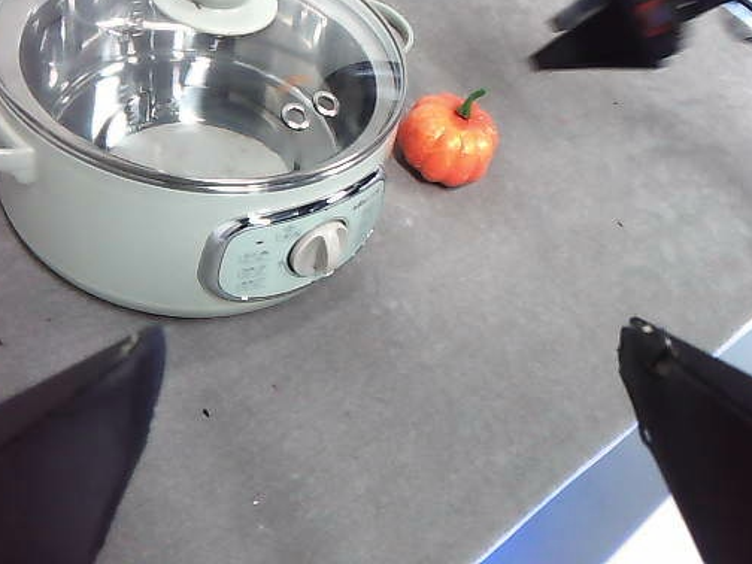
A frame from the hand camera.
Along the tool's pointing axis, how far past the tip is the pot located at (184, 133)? Approximately 38.9 centimeters.
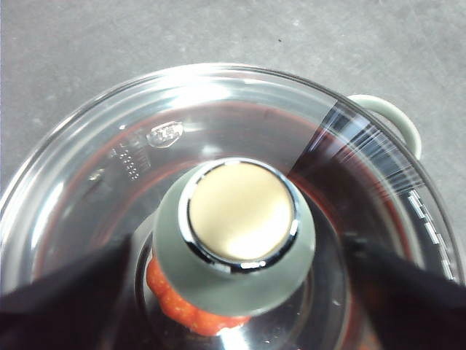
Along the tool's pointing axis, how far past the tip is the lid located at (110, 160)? Approximately 7.7 centimeters.
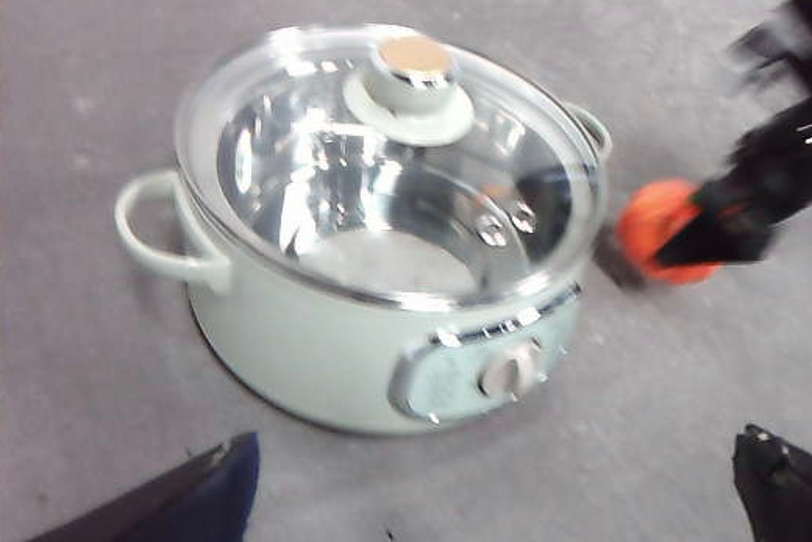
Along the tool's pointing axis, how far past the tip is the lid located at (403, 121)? Approximately 26.5 centimeters.
